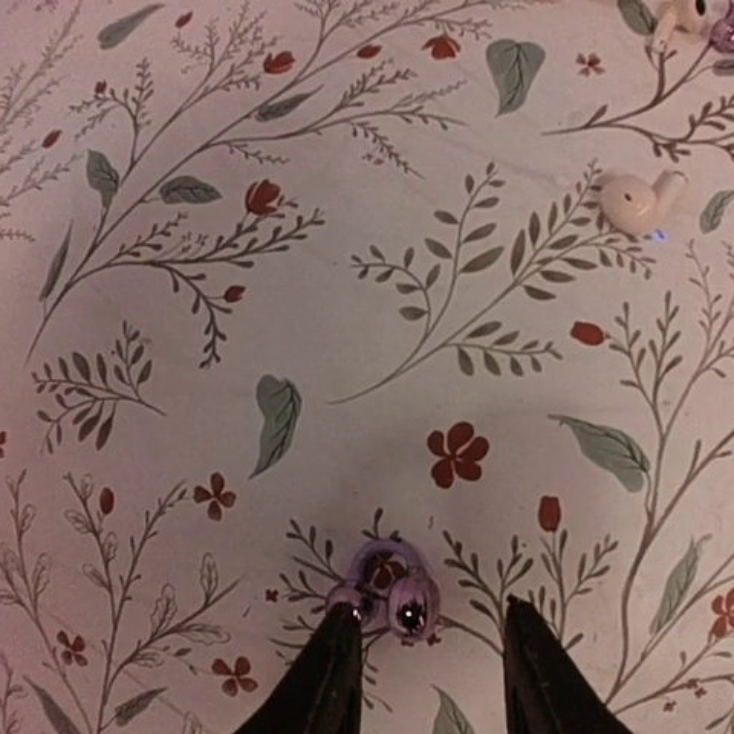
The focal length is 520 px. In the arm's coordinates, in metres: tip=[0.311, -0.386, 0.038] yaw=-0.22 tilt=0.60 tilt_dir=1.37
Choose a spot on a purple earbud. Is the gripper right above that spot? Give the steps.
Purple earbud: at (390, 587)
Going straight down, the gripper lands at: (435, 577)
Offset right in the image ~ -0.013 m
Offset up in the image ~ -0.003 m
Image right, in the arm's axes = (cos(yaw), sin(yaw)) = (cos(-0.22), sin(-0.22)) = (0.976, -0.218)
Image up, in the arm's axes = (-sin(yaw), cos(yaw)) = (0.218, 0.976)
Move = offset right * image right + offset up * image up = -0.013 * (0.976, -0.218) + (-0.003) * (0.218, 0.976) = (-0.013, 0.000) m
Goal = tip + move = (0.311, -0.386) + (-0.013, 0.000) = (0.298, -0.386) m
Distance to move = sqrt((-0.013)**2 + 0.000**2) = 0.013 m
Lined up (within 0.02 m)? 0.013 < 0.02, so yes
